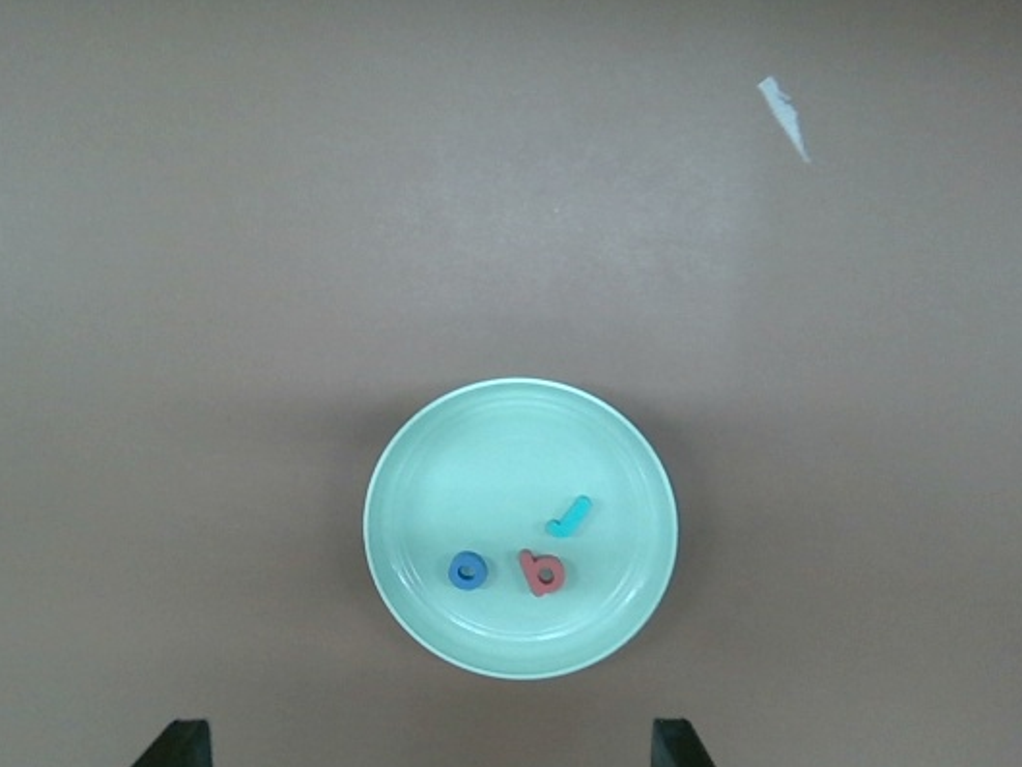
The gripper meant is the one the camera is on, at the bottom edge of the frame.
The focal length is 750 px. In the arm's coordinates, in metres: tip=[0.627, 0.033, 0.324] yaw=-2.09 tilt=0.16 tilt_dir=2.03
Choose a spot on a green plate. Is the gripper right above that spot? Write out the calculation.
Green plate: at (489, 462)
Going straight down, the gripper lands at: (510, 437)
Gap right in the picture ≈ -0.014 m
Gap up in the picture ≈ -0.016 m
Picture right, in the arm's axes = (cos(yaw), sin(yaw)) = (cos(-2.09), sin(-2.09)) = (-0.496, -0.868)
Picture up, in the arm's axes = (-sin(yaw), cos(yaw)) = (0.868, -0.496)
Move = gap right × picture right + gap up × picture up = -0.014 × (-0.496, -0.868) + (-0.016) × (0.868, -0.496) = (-0.007, 0.020) m
New position = tip + move = (0.627, 0.033) + (-0.007, 0.020) = (0.620, 0.053) m
Length of the move = √((-0.007)² + 0.020²) = 0.021 m
Lined up (within 0.02 m)? 0.021 ≥ 0.02, so no
